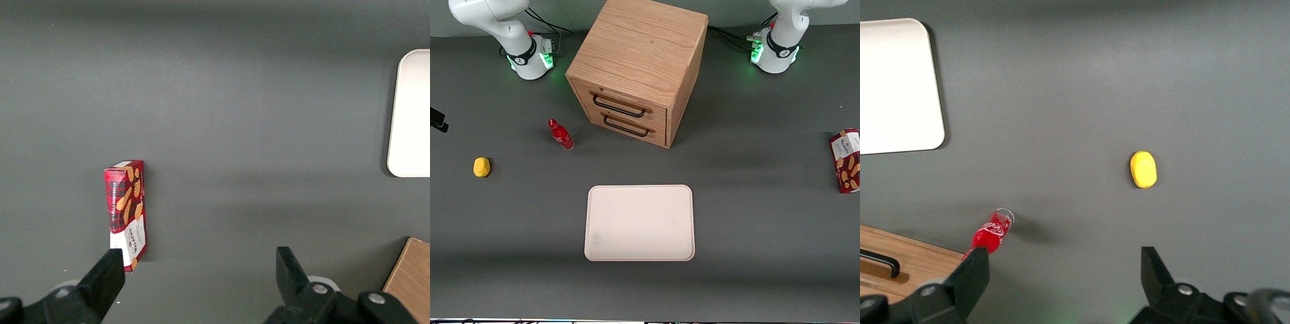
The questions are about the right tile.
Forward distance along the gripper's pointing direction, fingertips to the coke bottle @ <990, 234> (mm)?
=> 331
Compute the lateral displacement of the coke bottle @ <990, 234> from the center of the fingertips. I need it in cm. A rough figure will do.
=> 16 left
